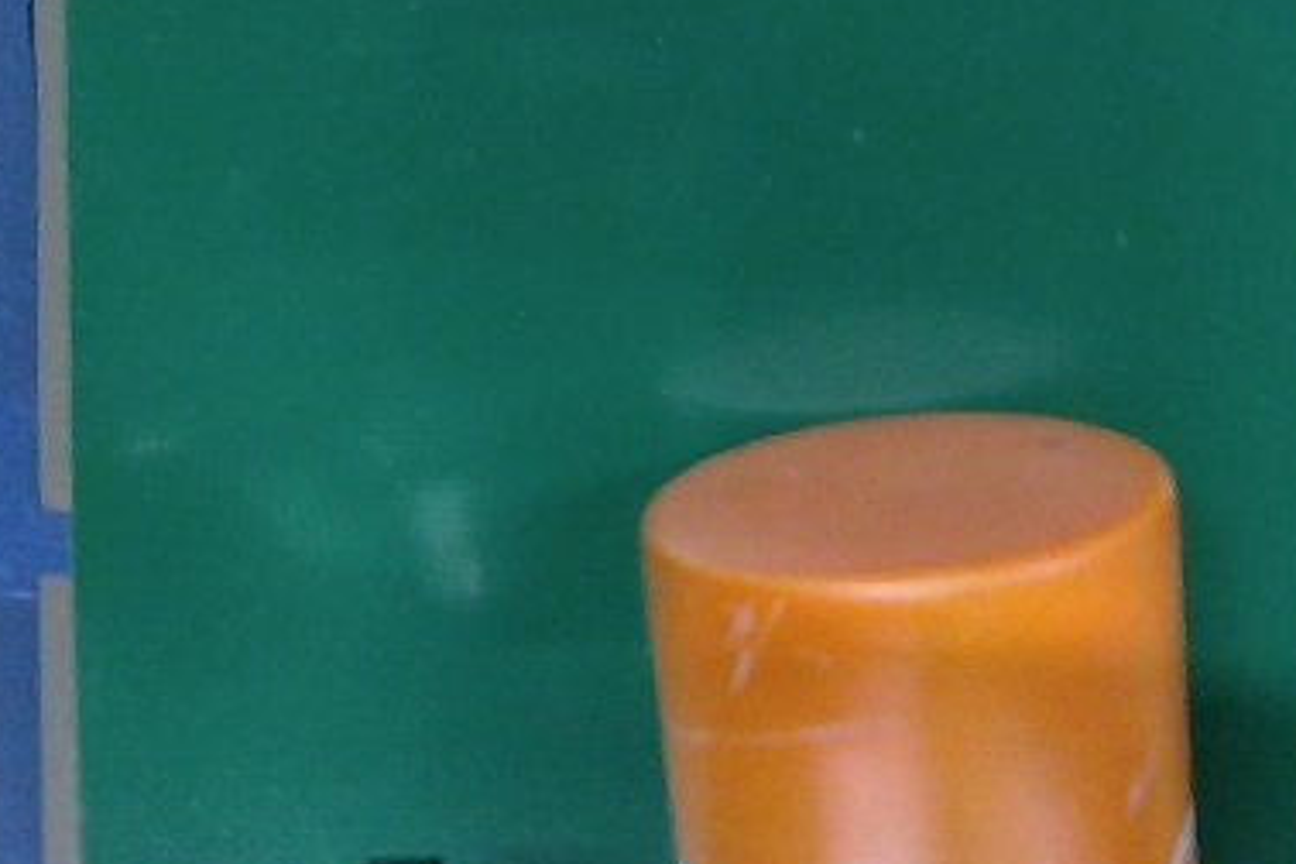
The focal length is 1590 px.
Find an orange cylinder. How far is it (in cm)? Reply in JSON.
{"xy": [917, 612], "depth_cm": 12.2}
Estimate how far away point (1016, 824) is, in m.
0.126
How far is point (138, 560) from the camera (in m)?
0.156
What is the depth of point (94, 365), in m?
0.151
